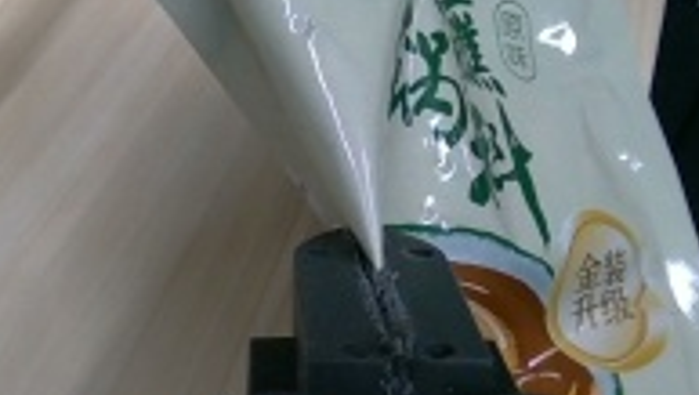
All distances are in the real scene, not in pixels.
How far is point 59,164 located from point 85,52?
0.037 m

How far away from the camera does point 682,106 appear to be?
35.5cm

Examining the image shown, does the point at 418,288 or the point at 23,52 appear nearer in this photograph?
the point at 418,288

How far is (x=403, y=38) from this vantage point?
11.7cm

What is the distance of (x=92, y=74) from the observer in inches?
8.12

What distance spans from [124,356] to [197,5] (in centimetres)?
9.4

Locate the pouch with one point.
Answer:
(469, 85)

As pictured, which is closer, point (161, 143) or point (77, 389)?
point (77, 389)

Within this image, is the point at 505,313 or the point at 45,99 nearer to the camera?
the point at 505,313

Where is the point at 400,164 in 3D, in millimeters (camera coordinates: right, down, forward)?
(7, -4, 109)

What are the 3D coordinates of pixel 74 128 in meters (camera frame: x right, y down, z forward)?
(-0.070, -0.017, 0.196)

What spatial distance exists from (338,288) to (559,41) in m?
0.094

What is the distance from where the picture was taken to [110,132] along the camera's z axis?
19.8cm

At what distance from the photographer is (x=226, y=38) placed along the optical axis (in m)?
0.103

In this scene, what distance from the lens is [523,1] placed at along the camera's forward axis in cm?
15.9

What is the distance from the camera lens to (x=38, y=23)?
211 millimetres

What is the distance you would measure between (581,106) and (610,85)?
0.017m

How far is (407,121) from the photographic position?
113mm
